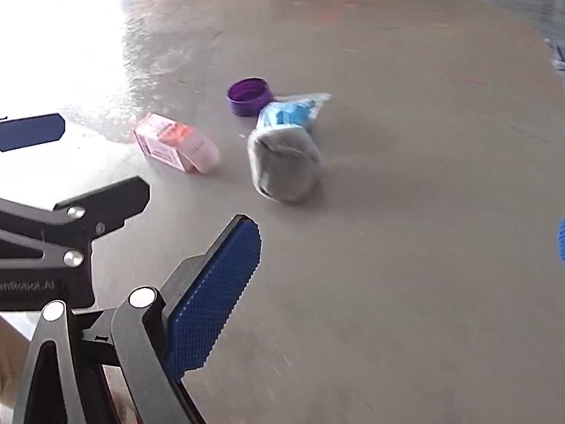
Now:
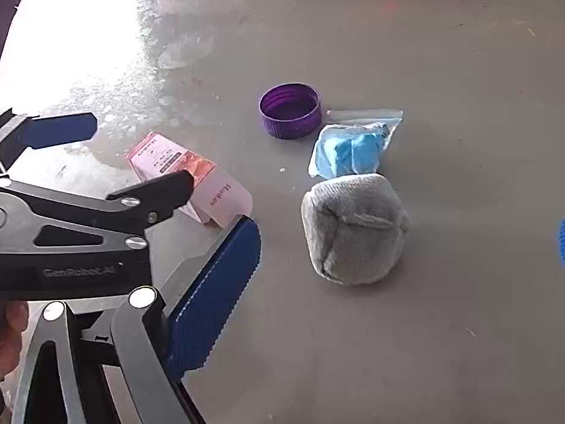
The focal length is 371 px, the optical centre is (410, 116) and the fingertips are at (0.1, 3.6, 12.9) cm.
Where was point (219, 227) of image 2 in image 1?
[197, 172]
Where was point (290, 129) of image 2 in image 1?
[249, 108]
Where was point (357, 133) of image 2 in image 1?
[292, 105]
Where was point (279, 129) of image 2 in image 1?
[241, 109]
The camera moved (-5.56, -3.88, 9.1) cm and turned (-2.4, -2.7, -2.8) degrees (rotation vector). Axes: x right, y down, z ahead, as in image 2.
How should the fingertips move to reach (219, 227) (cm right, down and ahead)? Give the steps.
Same point in image 1: (197, 172)
Lens distortion: too large to triangulate
Depth by eye ≈ 19.5 cm
Right of the camera ≈ -11.5 cm
Down from the camera ≈ 6.7 cm
Offset = (right, down, depth) - fingertips = (-11.5, 6.7, 19.5) - (0.1, 3.6, 12.9) = (-11.6, 3.1, 6.6) cm
Between the fingers? no
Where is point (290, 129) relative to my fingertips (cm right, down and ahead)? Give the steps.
Same point in image 1: (249, 108)
Lens distortion: small
Corrected for the turn = (249, 108) rotated by (2.4, 2.7, 2.8) degrees = (270, 85)
Disparity in y = 85 - 129 = -44 px
Pixels from centre = 85 - 116 = -31 px
Depth = (focal length × move down - pixels from centre × move ahead) / disparity = (371 × (-3.88) - (-31) × 9.1) / (-44) = (-1439.48 - (-282.1)) / (-44) = -1157.38 / (-44) = 26.3 cm
Right of the camera ≈ -8.8 cm
Down from the camera ≈ 0.9 cm
Offset = (right, down, depth) - fingertips = (-8.8, 0.9, 26.3) - (0.1, 3.6, 12.9) = (-8.9, -2.7, 13.4) cm
Between the fingers? no
